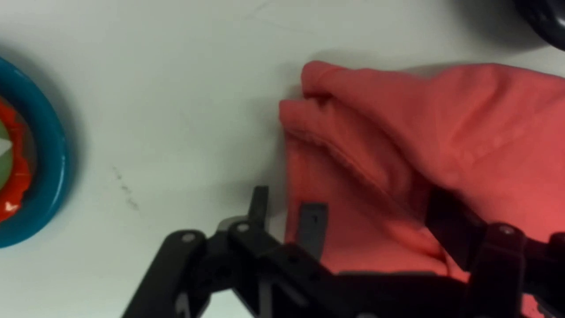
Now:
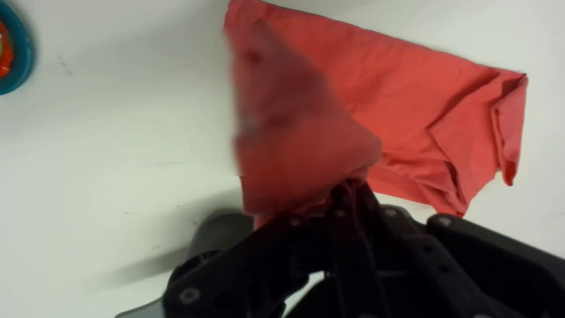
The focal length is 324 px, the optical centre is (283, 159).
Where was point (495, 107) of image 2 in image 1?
out of view
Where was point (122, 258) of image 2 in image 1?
out of view
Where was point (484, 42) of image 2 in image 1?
out of view
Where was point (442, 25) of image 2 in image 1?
out of view
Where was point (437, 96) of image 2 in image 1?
out of view
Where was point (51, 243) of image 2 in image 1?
out of view
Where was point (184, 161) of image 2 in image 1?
out of view
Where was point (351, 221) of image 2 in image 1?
on the gripper
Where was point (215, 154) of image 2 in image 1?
out of view
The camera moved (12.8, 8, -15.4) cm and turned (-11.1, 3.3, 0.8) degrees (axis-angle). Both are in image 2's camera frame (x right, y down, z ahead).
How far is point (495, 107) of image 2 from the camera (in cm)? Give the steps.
In image 1: out of view, so can't triangulate
Estimated depth ~ 34.5 cm
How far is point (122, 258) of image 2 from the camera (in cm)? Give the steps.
In image 1: out of view, so can't triangulate
Estimated depth ~ 39.4 cm
